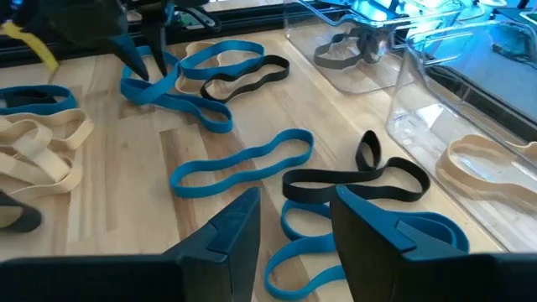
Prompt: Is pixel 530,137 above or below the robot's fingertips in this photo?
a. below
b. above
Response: b

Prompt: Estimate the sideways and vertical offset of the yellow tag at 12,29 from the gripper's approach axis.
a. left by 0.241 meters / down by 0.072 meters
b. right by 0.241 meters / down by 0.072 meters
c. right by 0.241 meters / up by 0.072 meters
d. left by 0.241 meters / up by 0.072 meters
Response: d

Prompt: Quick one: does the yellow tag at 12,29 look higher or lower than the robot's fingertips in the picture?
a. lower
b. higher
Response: b

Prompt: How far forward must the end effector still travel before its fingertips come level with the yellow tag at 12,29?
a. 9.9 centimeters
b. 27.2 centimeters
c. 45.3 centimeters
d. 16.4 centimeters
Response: d

